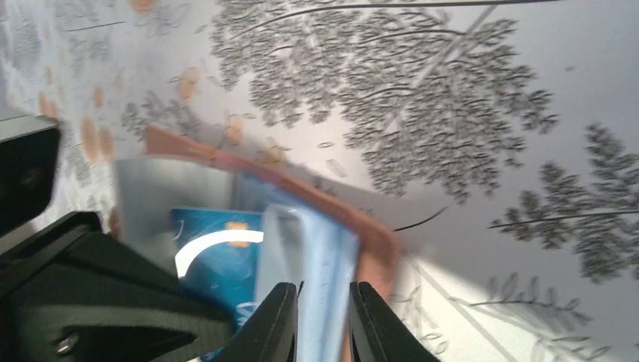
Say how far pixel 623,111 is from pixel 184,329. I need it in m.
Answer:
Estimated: 0.161m.
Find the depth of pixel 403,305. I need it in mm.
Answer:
112mm from the camera.
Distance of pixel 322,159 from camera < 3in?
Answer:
no
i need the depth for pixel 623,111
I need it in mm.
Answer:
Estimated at 69mm.
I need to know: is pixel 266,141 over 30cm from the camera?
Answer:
no
